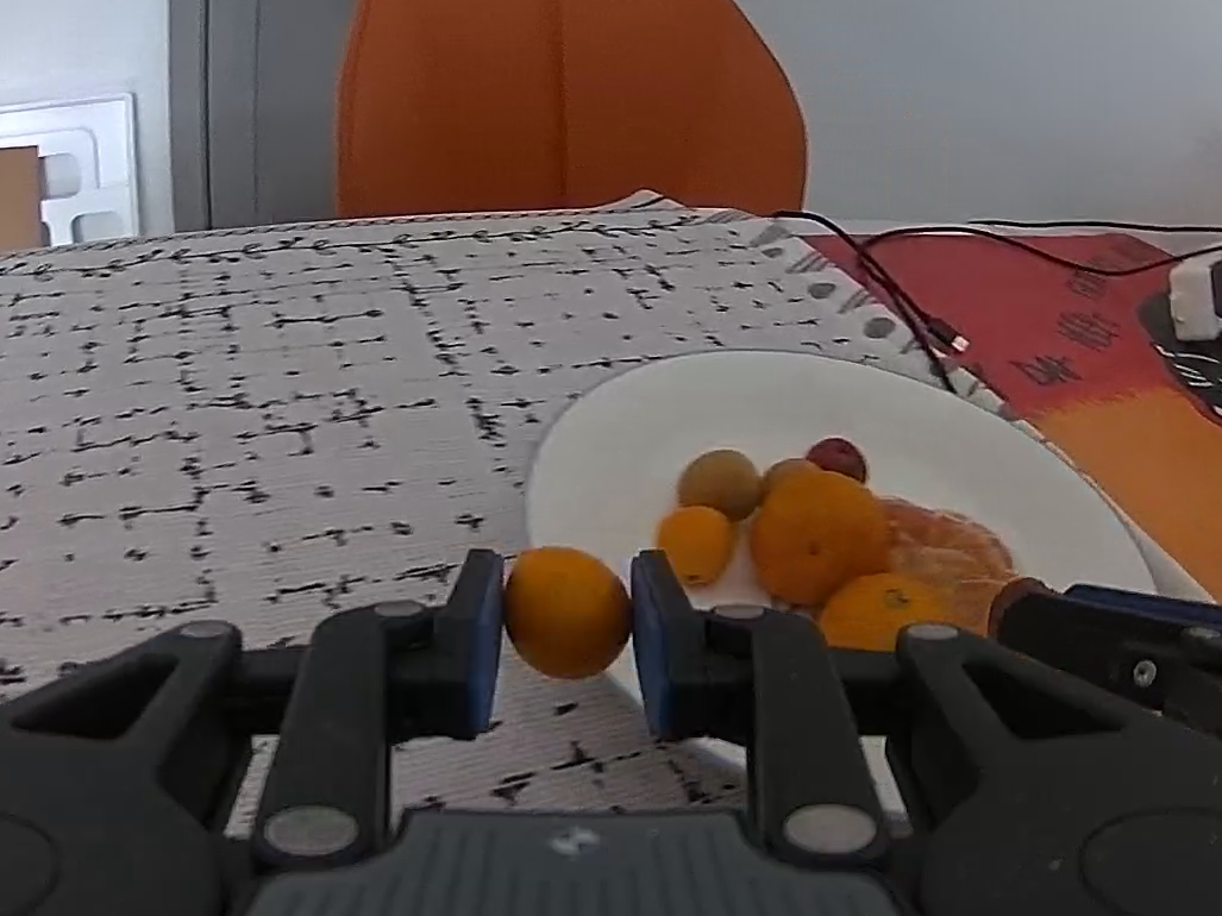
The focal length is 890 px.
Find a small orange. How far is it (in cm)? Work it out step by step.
Pixel: (696, 541)
Edge pixels: (678, 508), (720, 574)
Size in the image = √((720 - 678)² + (574 - 508)²) = 78 px
Physical size ≈ 2.4 cm
Depth = focal length · physical size / size in the image = 890 · 2.4 / 78 = 27.4 cm
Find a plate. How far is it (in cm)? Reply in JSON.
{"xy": [611, 460], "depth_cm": 28.8}
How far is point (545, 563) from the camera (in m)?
0.134
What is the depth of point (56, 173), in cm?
144.0
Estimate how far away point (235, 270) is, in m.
0.435
